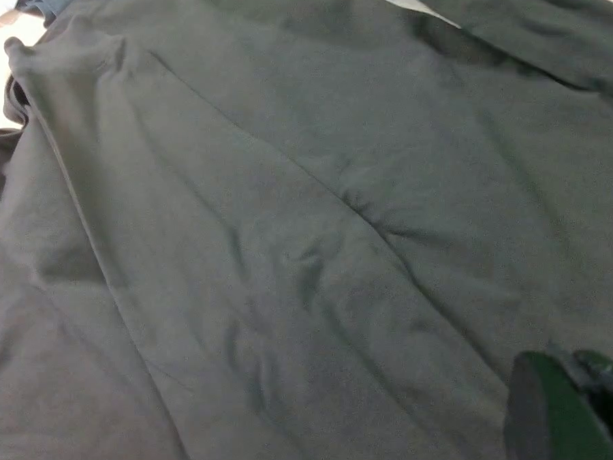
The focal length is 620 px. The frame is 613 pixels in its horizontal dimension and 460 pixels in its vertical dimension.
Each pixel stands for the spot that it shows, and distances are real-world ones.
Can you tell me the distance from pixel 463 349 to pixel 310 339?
0.295ft

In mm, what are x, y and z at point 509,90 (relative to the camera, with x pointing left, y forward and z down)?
(-147, 443, -101)

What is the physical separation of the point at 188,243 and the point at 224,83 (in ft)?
0.479

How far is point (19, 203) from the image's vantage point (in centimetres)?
46.4

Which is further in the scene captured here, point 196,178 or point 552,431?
point 196,178

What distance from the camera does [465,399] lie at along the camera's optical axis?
33.8 cm

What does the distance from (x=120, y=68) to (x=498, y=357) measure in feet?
1.247

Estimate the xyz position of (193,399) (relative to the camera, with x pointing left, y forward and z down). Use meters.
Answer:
(0.067, 0.368, 0.100)

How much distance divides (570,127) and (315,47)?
0.675 ft

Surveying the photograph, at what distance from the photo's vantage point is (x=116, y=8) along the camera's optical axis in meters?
0.564

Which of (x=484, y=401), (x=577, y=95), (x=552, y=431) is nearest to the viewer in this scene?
(x=552, y=431)

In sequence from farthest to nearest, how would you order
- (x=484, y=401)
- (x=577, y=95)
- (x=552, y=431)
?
(x=577, y=95) → (x=484, y=401) → (x=552, y=431)

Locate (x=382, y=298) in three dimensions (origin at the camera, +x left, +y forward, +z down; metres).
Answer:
(-0.047, 0.377, 0.042)

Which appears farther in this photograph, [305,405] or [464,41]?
[464,41]

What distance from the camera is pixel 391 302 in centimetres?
37.5

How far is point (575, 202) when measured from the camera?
1.287 ft

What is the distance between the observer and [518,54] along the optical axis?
1.499 feet

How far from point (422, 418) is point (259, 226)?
0.165 meters

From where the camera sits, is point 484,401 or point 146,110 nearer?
point 484,401

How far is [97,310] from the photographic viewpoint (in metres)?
0.409

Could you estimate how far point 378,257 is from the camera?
0.391 m

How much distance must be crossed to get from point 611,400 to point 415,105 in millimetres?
379

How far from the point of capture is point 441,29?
18.91 inches
